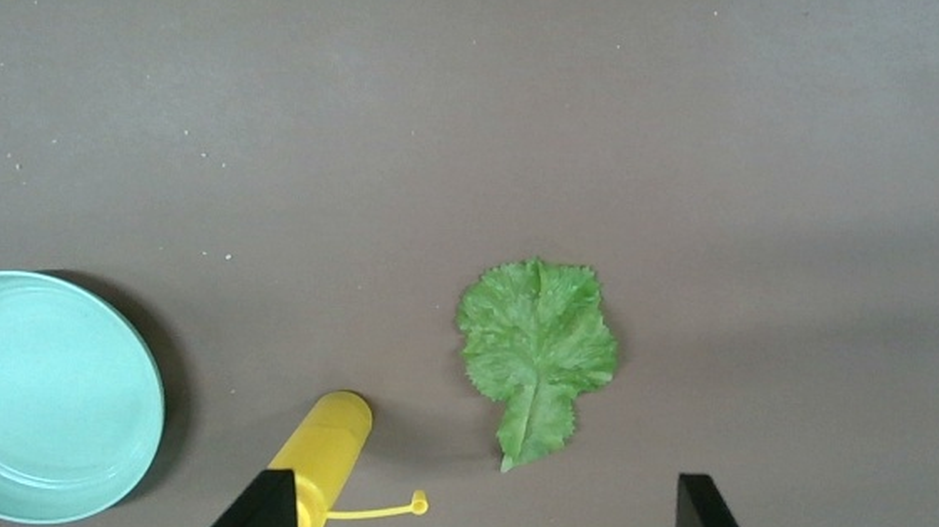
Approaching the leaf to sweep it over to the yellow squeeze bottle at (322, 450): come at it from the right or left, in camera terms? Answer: right
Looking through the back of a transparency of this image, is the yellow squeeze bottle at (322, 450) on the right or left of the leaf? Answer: right
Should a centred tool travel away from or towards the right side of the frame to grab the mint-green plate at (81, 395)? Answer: away from
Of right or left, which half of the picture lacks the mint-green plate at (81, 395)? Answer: right
